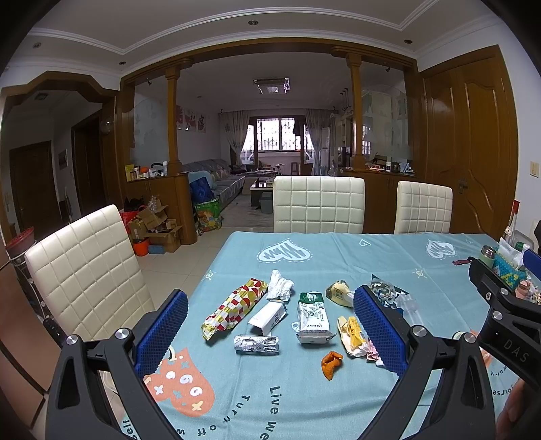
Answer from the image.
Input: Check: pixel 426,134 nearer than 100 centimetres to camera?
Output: No.
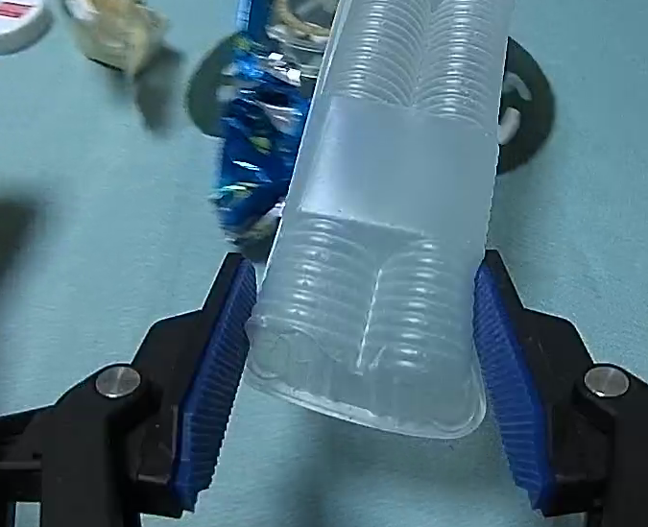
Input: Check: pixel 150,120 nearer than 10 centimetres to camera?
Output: No.
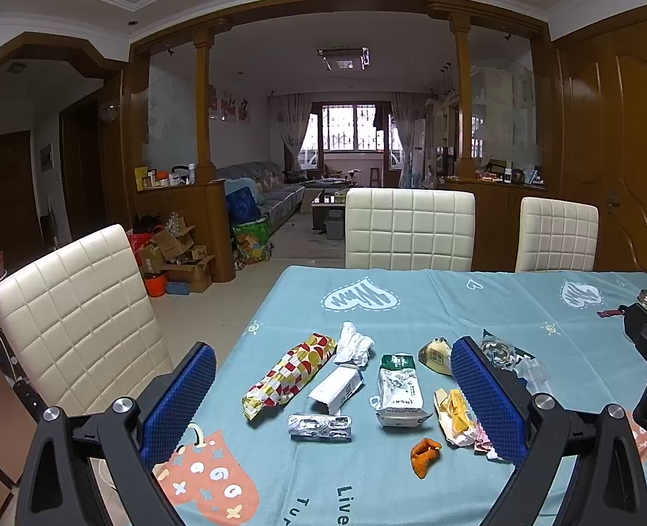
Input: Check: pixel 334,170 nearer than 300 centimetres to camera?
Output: No.
